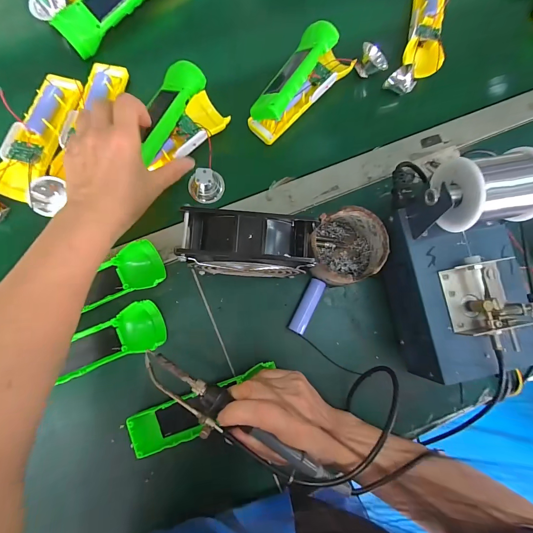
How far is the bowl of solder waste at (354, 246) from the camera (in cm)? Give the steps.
Opposite edges: (349, 206), (349, 284)
Actual size across the line of sight ≈ 8.9 cm
Apparent size = 284 − 206 = 78 px
Focal length ≈ 290 px
Distance = focal length × actual size / apparent size = 290 × 8.9 / 78 = 33.1 cm
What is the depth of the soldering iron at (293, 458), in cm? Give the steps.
Opposite edges: (152, 380), (349, 485)
Actual size across the line of sight ≈ 19.3 cm
Apparent size = √((349 − 152)² + (485 − 380)²) = 223 px
Distance = focal length × actual size / apparent size = 290 × 19.3 / 223 = 25.1 cm
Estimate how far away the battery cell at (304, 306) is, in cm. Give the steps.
Opposite edges: (320, 280), (294, 332)
Actual size across the line of sight ≈ 6.8 cm
Apparent size = √((320 − 294)² + (332 − 280)²) = 58 px
Distance = focal length × actual size / apparent size = 290 × 6.8 / 58 = 34.0 cm
